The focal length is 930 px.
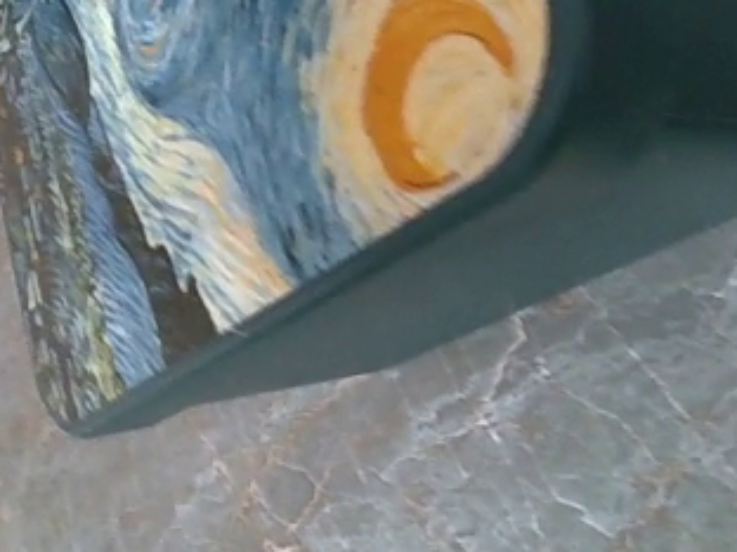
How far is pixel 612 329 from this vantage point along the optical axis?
0.165m

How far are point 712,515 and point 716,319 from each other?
3.1 cm

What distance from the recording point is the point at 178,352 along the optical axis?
5.06 inches

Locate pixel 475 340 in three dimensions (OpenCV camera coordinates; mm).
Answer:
(21, 13, 187)

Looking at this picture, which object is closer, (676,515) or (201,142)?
(201,142)

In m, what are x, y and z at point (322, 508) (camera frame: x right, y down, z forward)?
(-0.012, 0.056, 0.227)

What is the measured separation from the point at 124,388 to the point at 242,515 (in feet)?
0.395

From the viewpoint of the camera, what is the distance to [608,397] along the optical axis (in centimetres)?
16.6

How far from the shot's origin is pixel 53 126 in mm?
154

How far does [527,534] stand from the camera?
0.181m

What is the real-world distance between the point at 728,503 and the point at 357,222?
0.289ft

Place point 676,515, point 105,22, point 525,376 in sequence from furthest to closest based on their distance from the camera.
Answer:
point 525,376
point 676,515
point 105,22

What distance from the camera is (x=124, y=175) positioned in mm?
136

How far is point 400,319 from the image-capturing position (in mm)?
137

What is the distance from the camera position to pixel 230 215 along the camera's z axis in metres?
0.117

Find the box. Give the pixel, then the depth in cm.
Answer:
(277, 10), 10.7 cm

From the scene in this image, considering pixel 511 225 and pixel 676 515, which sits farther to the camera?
pixel 676 515

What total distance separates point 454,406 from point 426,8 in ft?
0.382
